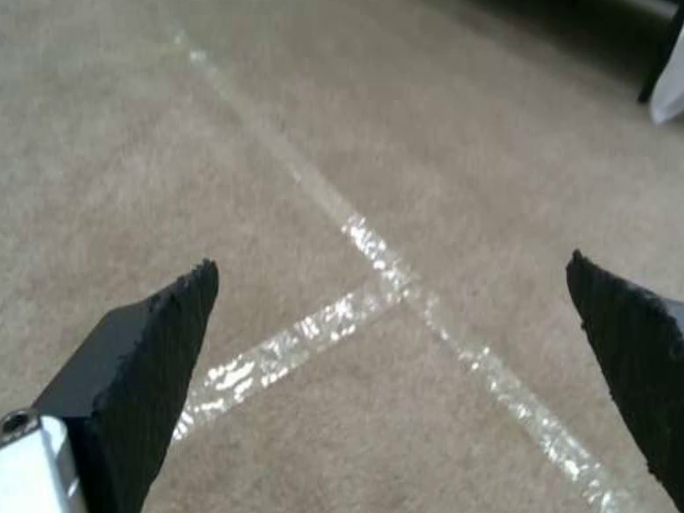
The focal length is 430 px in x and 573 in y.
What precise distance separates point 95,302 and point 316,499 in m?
0.299

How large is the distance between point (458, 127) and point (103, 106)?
65.9 centimetres

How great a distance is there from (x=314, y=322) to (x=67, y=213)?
34.4 cm

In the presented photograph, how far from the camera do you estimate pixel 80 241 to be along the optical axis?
1.792 feet

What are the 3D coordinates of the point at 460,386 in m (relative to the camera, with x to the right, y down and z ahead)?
(0.134, 0.110, 0.474)

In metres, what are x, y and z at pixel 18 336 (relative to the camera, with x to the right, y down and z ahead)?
(-0.328, 0.061, 0.448)

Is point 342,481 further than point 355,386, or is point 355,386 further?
point 355,386

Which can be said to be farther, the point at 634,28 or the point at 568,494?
the point at 634,28

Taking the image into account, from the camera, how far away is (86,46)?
35.33 inches

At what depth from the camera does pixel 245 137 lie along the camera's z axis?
2.474 ft

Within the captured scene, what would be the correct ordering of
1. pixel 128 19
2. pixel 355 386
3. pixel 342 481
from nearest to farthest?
pixel 342 481, pixel 355 386, pixel 128 19

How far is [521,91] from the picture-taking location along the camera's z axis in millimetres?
1079

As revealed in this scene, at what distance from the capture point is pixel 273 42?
41.25 inches

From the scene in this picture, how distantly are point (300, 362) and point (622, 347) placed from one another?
0.395 metres

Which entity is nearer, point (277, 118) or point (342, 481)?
point (342, 481)

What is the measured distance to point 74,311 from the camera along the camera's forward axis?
0.477 m

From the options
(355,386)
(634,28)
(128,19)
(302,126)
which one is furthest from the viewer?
(634,28)

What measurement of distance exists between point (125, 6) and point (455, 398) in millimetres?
1036

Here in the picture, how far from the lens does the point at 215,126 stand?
0.762 m

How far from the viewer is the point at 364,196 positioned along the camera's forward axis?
0.686 meters

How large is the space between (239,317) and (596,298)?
43.6 cm

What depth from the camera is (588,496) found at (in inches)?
16.00

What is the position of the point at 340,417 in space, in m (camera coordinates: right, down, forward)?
(-0.001, 0.123, 0.432)
